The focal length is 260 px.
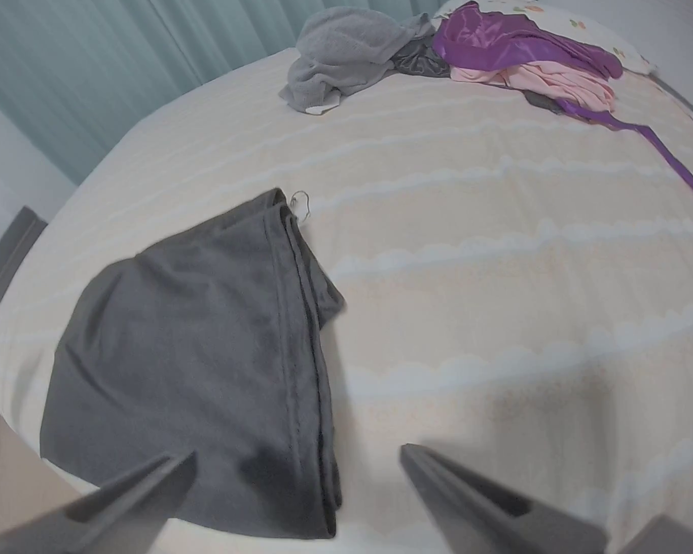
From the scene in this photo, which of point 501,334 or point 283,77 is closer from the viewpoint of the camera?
point 501,334

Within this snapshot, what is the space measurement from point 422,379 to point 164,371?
15.8 cm

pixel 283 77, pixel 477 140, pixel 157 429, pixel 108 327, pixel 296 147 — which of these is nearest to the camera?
pixel 157 429

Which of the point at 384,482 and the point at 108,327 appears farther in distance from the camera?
the point at 108,327

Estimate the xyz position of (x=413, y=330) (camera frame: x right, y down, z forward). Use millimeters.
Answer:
(37, 28, 142)

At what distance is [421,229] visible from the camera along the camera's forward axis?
0.18 meters

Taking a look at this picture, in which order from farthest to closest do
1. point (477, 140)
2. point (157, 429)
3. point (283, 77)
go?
point (283, 77)
point (477, 140)
point (157, 429)

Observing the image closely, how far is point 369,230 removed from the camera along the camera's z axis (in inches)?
7.55

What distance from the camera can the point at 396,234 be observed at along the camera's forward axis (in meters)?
0.18

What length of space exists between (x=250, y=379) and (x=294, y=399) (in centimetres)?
2.8

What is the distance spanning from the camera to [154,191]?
347mm

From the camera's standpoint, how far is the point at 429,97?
0.32 m

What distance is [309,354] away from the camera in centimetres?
13.3

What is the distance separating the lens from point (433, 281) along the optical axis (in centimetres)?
15.8

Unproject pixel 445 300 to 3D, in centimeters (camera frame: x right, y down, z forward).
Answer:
(5.7, 1.2, 14.9)

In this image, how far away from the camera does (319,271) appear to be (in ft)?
0.57

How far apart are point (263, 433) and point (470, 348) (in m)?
0.11

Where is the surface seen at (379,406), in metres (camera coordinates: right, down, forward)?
(0.018, 0.062, 0.120)

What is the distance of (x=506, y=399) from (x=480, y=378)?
1.7cm

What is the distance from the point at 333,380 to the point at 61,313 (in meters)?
0.42

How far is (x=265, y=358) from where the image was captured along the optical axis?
135 mm

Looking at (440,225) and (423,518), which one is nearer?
(423,518)

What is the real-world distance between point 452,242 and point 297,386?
0.432ft
